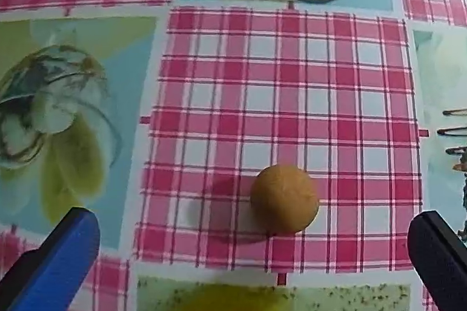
Input: between the small brown fruit and the checked tablecloth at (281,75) which is further from camera
Output: The checked tablecloth.
Input: 0.01 meters wide hole, the small brown fruit pass or not
(Y/N)
Output: N.
